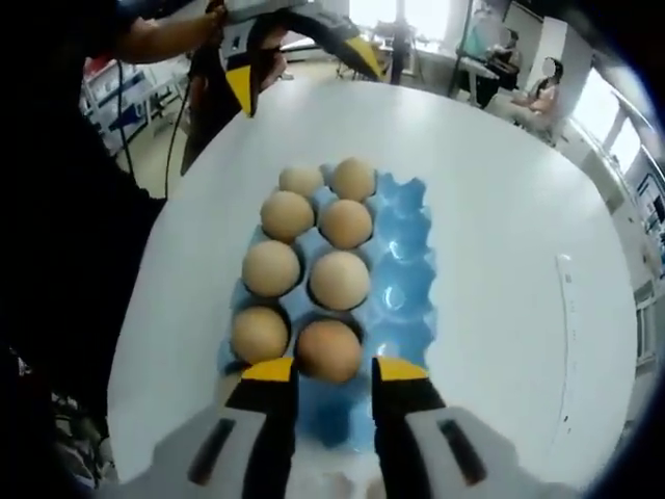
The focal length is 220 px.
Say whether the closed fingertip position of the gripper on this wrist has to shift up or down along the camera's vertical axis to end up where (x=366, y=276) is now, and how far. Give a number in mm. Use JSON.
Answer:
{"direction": "up", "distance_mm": 43}

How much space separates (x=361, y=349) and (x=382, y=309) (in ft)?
0.107

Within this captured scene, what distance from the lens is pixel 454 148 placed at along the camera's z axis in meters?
0.283

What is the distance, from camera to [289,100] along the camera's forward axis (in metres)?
0.370

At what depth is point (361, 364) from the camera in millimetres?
124

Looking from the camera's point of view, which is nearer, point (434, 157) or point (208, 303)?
point (208, 303)

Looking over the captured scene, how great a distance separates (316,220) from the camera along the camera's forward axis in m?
0.176

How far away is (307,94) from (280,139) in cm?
20.7

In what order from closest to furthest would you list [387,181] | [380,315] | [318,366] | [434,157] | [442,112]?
[318,366] → [380,315] → [387,181] → [434,157] → [442,112]

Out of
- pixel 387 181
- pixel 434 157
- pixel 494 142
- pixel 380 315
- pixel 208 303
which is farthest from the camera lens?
pixel 494 142

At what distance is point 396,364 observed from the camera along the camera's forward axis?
95 millimetres

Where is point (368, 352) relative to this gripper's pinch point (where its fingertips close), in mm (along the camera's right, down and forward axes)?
(10, 7, 2)

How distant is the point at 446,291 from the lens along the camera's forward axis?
17.7cm

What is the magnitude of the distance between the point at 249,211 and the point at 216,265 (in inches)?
2.73

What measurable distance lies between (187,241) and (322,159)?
0.193 m

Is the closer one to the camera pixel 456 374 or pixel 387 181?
pixel 456 374

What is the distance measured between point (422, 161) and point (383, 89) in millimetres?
298

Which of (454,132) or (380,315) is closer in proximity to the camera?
(380,315)

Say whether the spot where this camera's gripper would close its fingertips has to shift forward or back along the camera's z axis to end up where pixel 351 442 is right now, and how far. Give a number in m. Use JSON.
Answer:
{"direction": "back", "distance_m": 0.028}

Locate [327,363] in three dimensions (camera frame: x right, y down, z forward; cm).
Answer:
(-0.4, 5.9, 11.0)

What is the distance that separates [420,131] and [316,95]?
0.242m

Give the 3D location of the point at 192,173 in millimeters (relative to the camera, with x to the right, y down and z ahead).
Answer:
(-219, -127, 267)

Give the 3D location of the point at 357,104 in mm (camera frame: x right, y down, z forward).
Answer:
(44, -292, 349)

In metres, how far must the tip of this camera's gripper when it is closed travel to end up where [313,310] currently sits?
0.034

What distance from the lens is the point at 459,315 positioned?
0.166m

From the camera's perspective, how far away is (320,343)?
0.116 meters

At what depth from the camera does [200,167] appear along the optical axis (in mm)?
272
